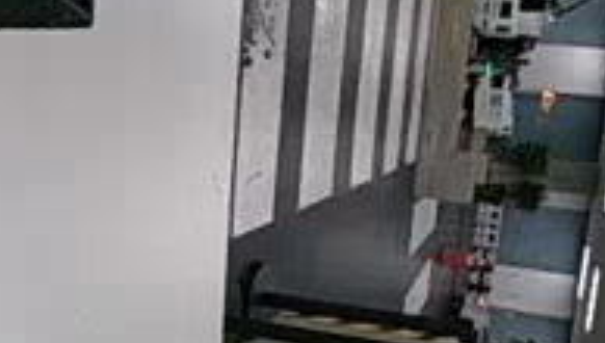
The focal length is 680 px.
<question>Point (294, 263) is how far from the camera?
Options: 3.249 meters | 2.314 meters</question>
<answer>3.249 meters</answer>
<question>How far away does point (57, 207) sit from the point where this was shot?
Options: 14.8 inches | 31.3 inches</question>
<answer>14.8 inches</answer>
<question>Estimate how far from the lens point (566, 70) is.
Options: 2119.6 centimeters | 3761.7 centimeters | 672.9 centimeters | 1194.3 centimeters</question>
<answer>1194.3 centimeters</answer>
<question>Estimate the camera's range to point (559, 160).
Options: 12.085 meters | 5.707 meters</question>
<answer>12.085 meters</answer>
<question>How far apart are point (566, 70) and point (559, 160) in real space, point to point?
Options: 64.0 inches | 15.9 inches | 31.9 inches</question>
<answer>64.0 inches</answer>
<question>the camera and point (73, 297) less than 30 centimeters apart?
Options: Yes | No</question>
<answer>No</answer>
